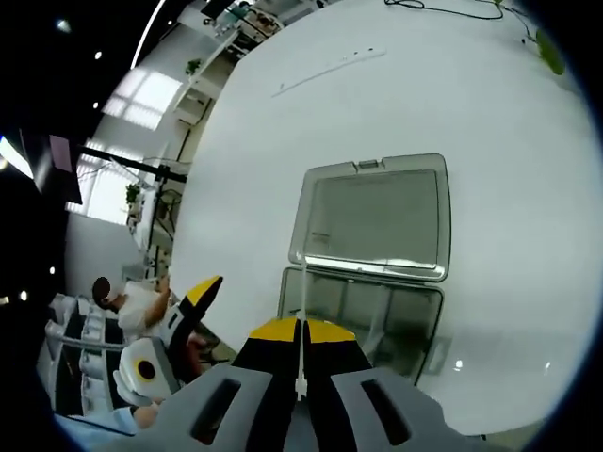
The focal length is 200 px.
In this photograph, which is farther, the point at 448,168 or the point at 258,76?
the point at 258,76

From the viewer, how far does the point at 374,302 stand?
7.48 inches

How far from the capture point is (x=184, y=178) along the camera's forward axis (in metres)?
0.834

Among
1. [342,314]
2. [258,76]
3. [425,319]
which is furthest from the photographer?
[258,76]

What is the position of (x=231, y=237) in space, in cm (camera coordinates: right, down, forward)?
(-14.0, 1.5, 37.7)

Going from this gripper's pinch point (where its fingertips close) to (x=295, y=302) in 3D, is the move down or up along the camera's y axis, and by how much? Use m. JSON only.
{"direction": "down", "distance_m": 0.023}

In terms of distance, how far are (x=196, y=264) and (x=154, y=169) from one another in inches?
23.19

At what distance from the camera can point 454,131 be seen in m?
0.158

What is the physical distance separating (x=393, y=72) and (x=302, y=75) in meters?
0.219

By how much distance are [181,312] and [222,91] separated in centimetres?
94.5

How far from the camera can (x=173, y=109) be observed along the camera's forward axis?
10.277 feet

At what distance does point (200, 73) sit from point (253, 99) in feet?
10.887

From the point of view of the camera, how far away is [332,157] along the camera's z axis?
0.261 m

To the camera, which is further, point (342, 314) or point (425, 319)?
point (342, 314)

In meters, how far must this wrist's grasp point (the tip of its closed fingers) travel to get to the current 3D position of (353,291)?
0.097

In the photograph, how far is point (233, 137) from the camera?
0.476 metres

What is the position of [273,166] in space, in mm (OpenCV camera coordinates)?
(-50, -112, 335)

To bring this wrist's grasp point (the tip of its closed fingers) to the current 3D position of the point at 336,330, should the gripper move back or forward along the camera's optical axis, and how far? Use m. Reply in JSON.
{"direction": "back", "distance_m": 0.030}

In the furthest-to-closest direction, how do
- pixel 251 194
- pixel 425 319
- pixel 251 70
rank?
pixel 251 70 → pixel 251 194 → pixel 425 319

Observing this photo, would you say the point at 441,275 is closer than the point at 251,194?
Yes

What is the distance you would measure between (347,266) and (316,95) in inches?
12.22

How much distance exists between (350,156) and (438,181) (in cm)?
12.4

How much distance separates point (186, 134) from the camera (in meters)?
3.741

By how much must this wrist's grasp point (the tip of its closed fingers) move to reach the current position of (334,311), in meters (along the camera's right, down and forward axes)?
(0.033, 0.032, 0.091)

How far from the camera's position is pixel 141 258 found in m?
3.008

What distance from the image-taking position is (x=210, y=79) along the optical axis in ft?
8.001

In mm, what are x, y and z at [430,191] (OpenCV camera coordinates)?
(117, -35, 153)
